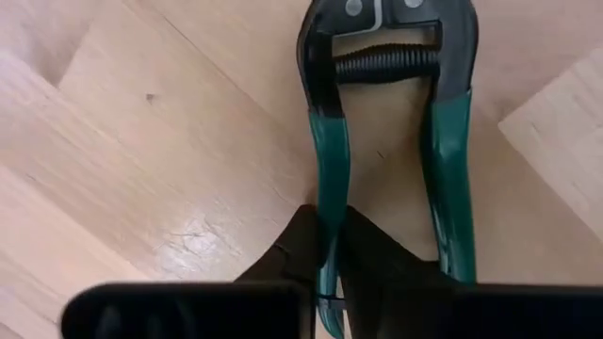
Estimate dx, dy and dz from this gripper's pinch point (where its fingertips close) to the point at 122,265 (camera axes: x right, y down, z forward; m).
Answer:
(-0.087, 0.024, 0.022)

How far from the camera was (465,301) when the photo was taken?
36 mm

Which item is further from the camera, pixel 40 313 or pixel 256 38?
pixel 40 313

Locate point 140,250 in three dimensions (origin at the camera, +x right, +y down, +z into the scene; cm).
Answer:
(-6.6, 3.4, 12.6)

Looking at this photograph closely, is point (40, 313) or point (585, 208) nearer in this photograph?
point (585, 208)

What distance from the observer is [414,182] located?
9.8cm

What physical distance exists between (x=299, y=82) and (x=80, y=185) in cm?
9.6

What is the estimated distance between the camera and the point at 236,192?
0.360 ft

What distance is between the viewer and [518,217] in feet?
0.319

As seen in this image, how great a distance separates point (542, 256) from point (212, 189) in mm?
115

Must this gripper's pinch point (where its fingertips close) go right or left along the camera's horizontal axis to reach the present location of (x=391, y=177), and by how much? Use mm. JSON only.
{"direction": "right", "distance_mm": 19}

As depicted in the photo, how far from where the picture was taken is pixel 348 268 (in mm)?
84

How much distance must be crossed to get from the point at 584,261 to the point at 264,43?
0.124 meters

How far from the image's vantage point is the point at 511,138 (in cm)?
8.9

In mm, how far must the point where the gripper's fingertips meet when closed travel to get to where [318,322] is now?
40

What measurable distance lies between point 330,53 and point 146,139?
0.071 metres

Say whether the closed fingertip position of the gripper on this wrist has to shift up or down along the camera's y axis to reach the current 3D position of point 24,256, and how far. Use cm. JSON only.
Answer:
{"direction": "down", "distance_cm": 2.2}

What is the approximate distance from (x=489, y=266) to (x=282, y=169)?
7.9 cm

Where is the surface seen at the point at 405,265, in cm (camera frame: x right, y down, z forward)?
(2.3, 2.1, 6.5)

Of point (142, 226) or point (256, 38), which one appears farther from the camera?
point (142, 226)

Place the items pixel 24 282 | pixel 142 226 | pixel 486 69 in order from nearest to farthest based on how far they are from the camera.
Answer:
pixel 486 69
pixel 142 226
pixel 24 282

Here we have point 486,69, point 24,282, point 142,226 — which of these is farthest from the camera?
point 24,282

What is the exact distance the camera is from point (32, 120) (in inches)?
4.43

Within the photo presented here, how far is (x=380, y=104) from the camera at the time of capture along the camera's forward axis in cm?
9.2

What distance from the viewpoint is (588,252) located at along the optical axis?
0.322 feet

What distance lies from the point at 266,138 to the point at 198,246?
5.4 cm

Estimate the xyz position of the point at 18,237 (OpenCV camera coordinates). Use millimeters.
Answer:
(-125, 31, 135)
